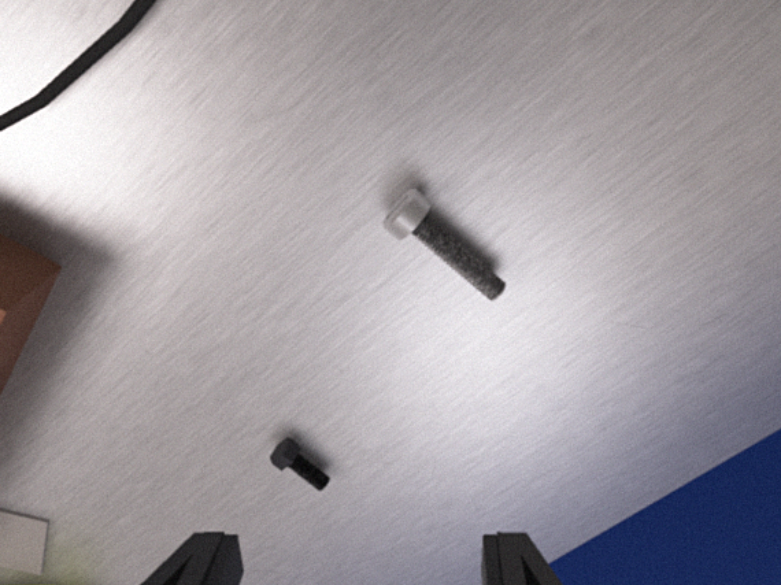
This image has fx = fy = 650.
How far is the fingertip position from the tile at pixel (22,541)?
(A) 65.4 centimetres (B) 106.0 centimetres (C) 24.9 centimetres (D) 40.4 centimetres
(D) 40.4 centimetres
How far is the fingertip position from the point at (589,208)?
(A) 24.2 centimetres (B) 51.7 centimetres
(A) 24.2 centimetres
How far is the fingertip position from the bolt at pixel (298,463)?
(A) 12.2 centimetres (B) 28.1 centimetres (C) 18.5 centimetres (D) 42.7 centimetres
(B) 28.1 centimetres
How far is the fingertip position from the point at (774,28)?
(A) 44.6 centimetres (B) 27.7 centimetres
(B) 27.7 centimetres
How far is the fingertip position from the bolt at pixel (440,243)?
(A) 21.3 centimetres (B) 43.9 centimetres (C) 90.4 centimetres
(A) 21.3 centimetres
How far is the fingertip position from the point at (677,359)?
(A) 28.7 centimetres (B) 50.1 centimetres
(A) 28.7 centimetres
